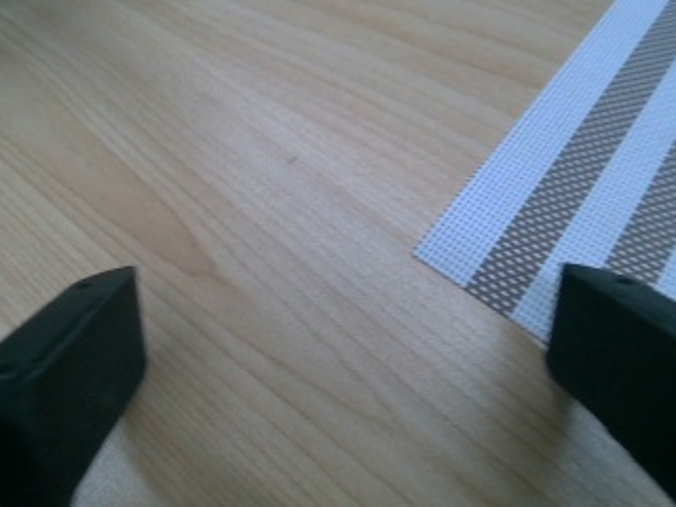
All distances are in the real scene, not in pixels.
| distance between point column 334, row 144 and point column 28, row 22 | 4.4 inches |
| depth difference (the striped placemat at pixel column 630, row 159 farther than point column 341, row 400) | 1.4 inches |
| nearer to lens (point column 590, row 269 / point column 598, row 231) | Point column 590, row 269 |
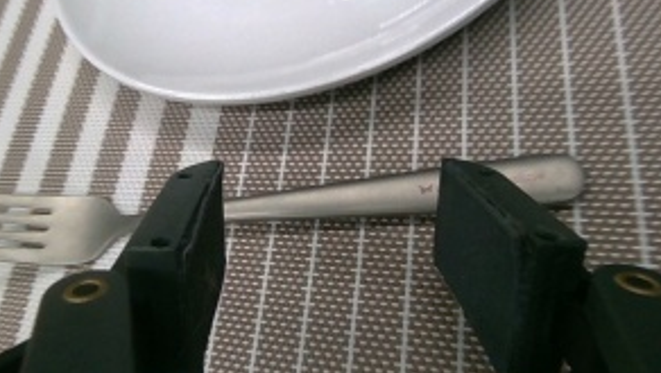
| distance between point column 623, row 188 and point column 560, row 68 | 1.4 inches |
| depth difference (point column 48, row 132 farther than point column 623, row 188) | 2.1 inches |
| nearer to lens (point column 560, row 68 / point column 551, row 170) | Point column 551, row 170 |
